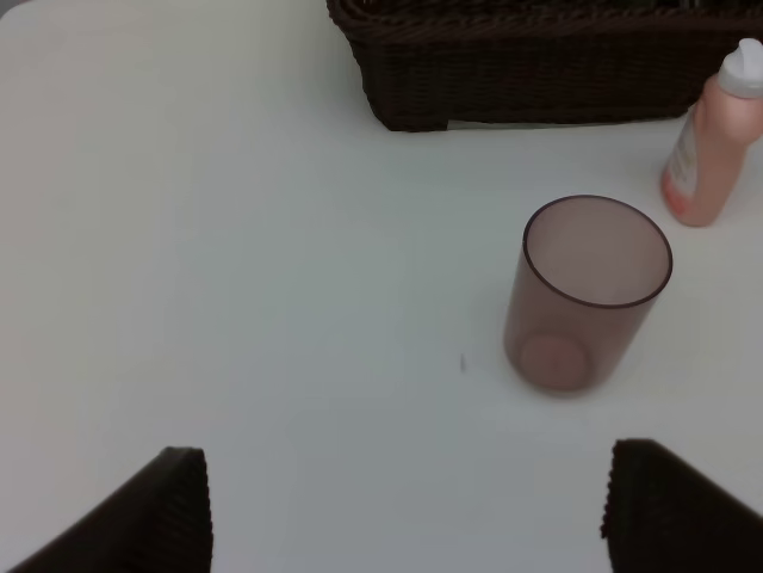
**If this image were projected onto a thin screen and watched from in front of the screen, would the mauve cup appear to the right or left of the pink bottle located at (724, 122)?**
Left

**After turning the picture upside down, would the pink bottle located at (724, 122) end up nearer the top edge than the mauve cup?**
No

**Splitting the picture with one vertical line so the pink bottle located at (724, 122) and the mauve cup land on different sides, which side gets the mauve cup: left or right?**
Left

